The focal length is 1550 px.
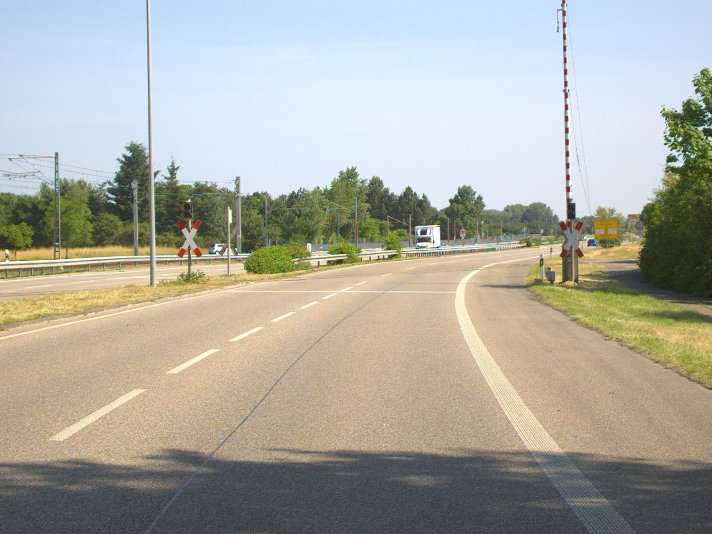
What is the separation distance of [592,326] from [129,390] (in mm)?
13618

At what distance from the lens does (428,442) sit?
11724 millimetres

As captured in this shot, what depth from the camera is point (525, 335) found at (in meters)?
25.0

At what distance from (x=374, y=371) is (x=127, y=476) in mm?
8075

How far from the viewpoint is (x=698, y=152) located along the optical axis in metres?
49.0

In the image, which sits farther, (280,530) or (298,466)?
(298,466)

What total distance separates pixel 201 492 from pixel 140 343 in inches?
527

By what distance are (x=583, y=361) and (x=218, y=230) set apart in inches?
1273

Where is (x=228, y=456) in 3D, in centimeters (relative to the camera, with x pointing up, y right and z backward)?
(-132, -90, -1093)

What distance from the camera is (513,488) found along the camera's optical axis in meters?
9.53

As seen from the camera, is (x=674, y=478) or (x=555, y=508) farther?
(x=674, y=478)

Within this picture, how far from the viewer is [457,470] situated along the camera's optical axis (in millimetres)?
10278

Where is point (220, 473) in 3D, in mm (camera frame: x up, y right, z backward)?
(-1338, -882, -10125)

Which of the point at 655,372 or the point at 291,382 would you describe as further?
the point at 655,372

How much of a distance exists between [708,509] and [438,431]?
3809 millimetres

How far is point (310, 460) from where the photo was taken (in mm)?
10572

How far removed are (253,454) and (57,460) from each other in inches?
53.2

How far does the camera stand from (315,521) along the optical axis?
8419 millimetres

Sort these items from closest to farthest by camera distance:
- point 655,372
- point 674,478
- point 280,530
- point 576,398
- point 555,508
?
point 280,530, point 555,508, point 674,478, point 576,398, point 655,372

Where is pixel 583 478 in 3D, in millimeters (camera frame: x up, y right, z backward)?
(-1353, 1470, -10014)

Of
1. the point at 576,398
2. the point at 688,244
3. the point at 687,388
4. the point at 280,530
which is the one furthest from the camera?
the point at 688,244

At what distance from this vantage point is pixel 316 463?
10.6 meters

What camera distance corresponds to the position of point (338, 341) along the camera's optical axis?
75.9 feet
